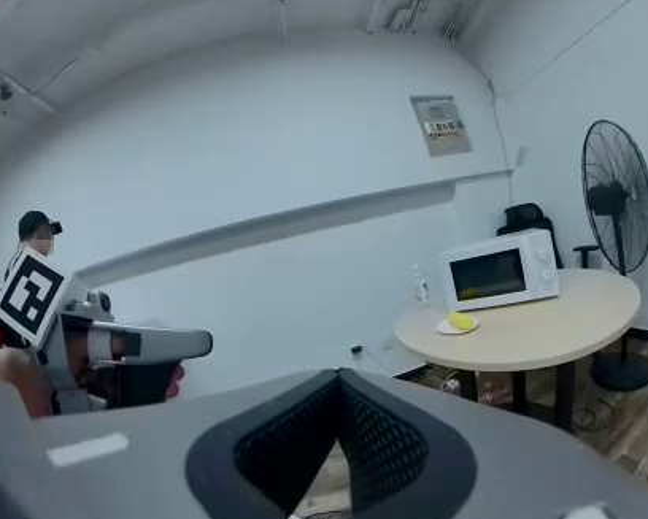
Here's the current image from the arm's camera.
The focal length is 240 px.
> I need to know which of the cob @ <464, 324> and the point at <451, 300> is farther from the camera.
The point at <451, 300>.
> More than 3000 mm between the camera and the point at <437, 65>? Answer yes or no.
No.
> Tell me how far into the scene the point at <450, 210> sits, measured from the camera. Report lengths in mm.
1798 mm.
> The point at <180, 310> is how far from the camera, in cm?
163 cm.
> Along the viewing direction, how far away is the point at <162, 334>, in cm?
18 cm.
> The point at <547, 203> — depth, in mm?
1475 mm.
